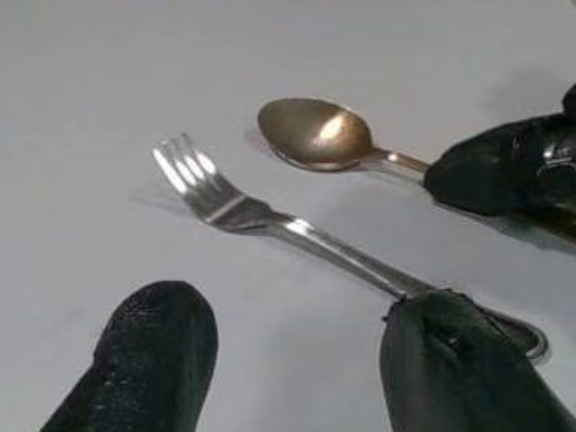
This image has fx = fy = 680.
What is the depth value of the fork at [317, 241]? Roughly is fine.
11 in

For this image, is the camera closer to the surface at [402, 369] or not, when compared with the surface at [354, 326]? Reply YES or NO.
YES

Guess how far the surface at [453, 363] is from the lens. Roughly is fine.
3 in

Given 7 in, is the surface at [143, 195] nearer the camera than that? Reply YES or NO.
NO

